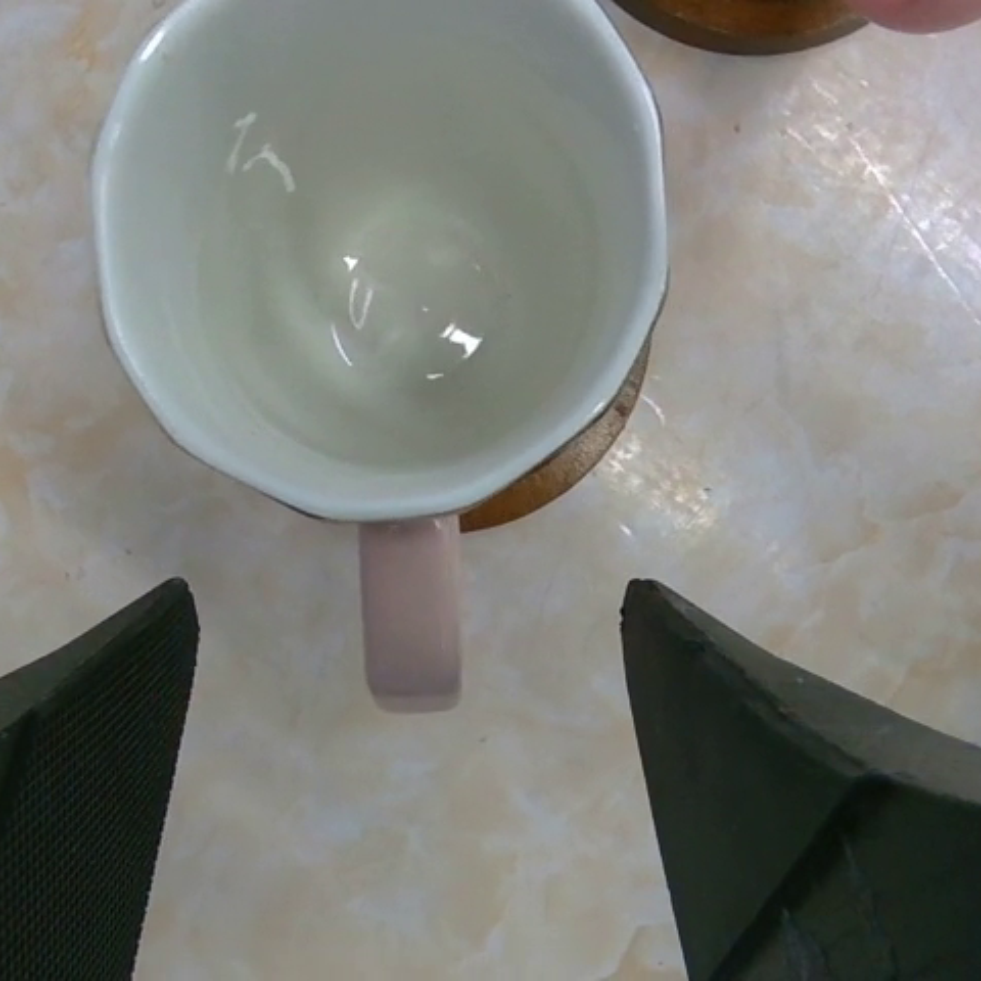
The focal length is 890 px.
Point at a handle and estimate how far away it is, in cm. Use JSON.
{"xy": [409, 550], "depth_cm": 13.6}
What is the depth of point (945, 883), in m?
0.06
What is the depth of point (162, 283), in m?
0.13
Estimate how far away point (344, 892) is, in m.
0.26
